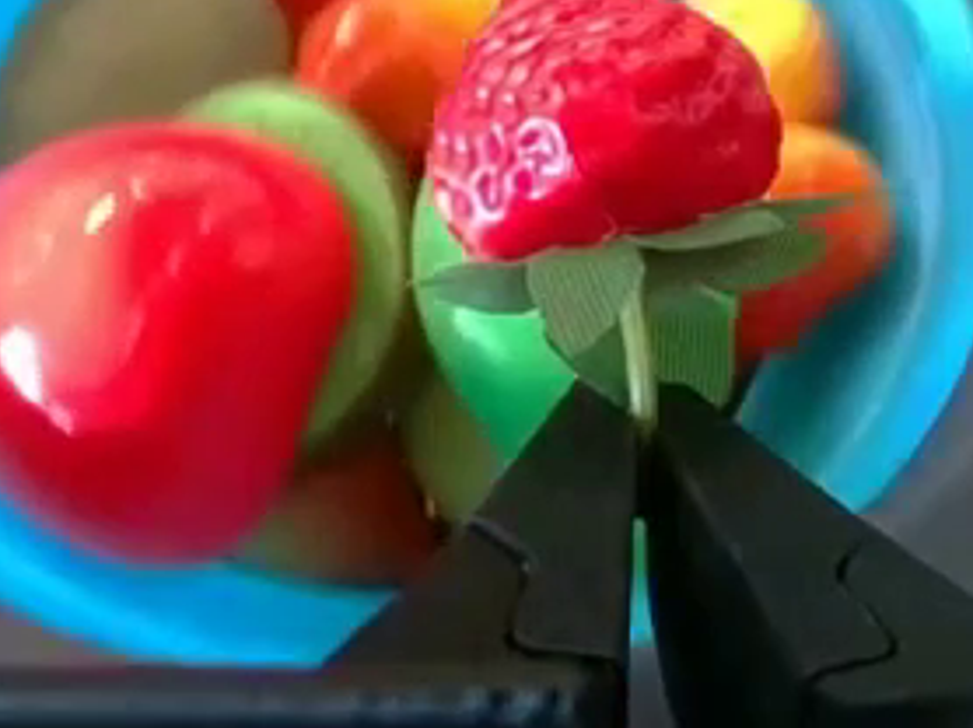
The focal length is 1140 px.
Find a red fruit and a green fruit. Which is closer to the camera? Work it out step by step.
Red fruit: at (134, 302), depth: about 12.7 cm
Green fruit: at (155, 22), depth: about 18.3 cm
Depths: 12.7 < 18.3
Answer: red fruit
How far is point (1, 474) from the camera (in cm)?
13.0
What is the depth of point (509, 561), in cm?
7.0
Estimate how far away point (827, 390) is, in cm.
16.1
